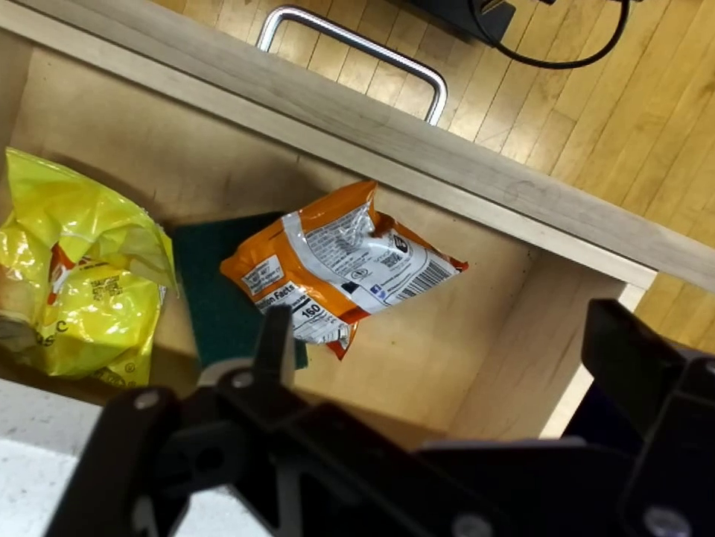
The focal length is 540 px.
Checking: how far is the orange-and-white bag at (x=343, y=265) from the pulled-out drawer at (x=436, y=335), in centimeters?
12.7
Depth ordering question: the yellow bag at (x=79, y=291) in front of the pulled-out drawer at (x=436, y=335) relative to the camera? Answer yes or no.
yes
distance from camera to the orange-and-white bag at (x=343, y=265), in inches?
11.5
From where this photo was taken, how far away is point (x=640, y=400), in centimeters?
13.4
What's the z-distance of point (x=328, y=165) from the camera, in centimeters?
34.2
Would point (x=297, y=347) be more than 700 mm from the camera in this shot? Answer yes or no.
no
